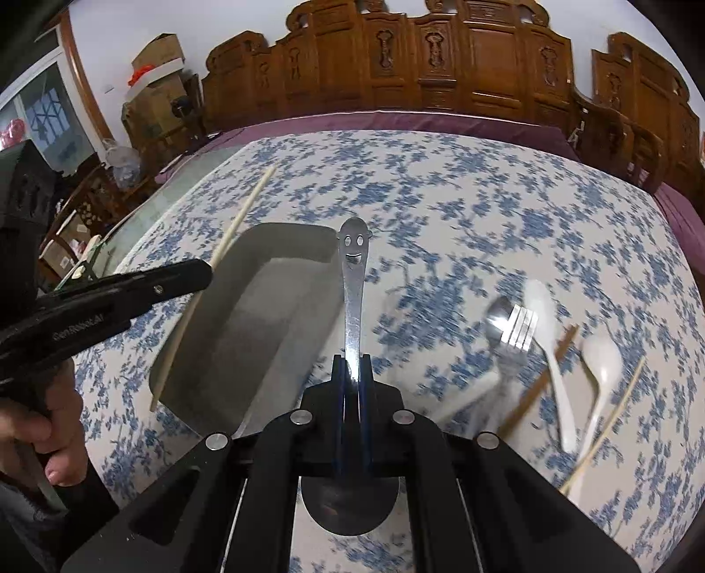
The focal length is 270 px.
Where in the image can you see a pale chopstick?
[611, 422]

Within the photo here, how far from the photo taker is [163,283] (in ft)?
0.393

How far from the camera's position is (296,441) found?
0.070 metres

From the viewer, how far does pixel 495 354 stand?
199 mm

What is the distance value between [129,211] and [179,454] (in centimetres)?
175.4

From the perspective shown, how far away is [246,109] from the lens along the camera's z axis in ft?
4.118

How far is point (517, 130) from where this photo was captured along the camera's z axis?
69.7cm

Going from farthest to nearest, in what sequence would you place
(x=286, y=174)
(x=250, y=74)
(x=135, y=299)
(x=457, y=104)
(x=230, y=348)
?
(x=250, y=74) > (x=457, y=104) > (x=286, y=174) > (x=230, y=348) > (x=135, y=299)

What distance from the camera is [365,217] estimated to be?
1.098ft

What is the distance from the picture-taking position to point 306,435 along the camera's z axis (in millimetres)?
74

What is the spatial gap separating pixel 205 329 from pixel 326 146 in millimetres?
451

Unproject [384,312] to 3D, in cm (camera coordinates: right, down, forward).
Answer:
(3.0, 1.3, 24.6)

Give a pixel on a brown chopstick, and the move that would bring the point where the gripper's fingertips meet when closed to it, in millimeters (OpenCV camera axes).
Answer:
(542, 379), offset (155, 30, 45)

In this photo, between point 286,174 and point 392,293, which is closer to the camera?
point 392,293

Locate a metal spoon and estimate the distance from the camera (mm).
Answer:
[353,282], 146 mm

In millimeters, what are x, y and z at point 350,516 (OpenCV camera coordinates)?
(0, 92, 87)

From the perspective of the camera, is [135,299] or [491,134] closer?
[135,299]

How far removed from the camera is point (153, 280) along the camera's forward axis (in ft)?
0.374

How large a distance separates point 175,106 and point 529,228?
1.909 metres

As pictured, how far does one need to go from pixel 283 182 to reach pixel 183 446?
17.03 inches

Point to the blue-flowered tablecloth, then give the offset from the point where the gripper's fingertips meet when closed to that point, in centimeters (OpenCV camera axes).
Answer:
(441, 190), offset (12.5, -18.7, 21.6)
